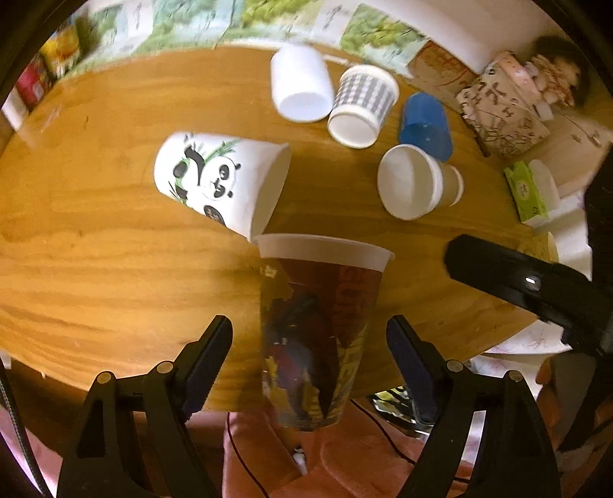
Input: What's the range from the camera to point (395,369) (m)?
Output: About 0.192 m.
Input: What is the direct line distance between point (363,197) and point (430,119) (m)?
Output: About 0.137 m.
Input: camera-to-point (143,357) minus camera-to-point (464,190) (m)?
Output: About -0.151 m.
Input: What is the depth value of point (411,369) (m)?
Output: About 0.083 m.
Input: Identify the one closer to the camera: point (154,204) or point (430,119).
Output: Point (154,204).
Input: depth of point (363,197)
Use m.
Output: About 0.222 m.
